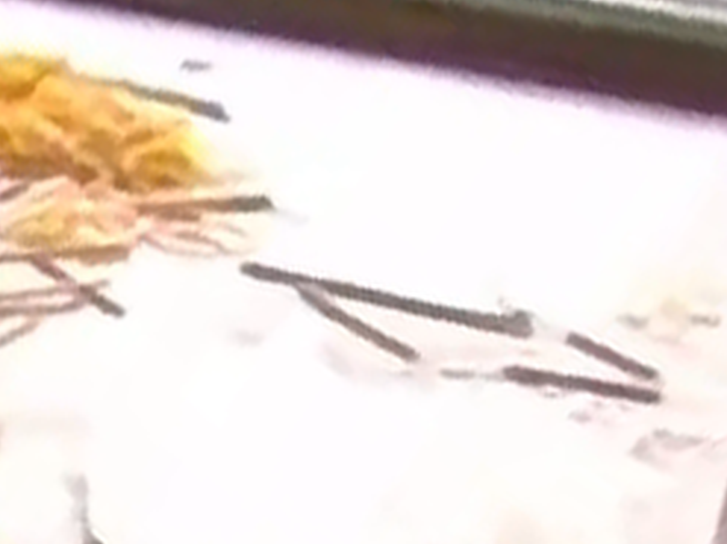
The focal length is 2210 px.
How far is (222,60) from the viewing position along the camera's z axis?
109.9 cm

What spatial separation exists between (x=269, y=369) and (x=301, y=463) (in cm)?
6.4

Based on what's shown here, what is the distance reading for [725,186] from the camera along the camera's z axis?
3.313 ft

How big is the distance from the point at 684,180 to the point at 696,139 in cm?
2.0

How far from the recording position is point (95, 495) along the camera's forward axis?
62.6cm

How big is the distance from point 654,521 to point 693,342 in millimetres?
161

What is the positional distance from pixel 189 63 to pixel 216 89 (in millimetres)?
22

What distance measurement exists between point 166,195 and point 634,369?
200 millimetres

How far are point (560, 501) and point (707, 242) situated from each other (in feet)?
1.105

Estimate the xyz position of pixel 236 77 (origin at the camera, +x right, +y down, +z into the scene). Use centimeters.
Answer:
(-6.3, -9.6, 109.8)

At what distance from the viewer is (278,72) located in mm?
1093

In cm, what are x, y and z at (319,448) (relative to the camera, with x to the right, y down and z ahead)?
(-1.3, 5.4, 67.8)

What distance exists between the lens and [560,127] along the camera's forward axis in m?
1.047

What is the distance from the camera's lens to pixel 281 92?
1090 mm

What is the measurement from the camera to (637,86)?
1.264 metres

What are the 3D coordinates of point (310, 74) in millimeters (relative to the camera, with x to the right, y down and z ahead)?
(-26, -97, 1089)

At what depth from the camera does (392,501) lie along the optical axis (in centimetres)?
65.4

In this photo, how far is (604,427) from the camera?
725mm
